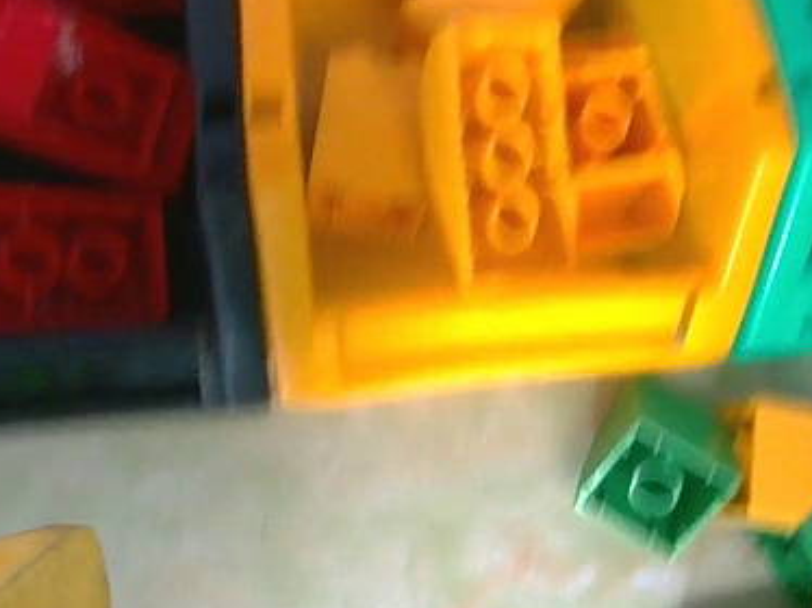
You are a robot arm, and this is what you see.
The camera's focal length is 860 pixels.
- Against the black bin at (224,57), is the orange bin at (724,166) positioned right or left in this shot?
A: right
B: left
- A
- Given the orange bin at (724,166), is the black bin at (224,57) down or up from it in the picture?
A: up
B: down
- A
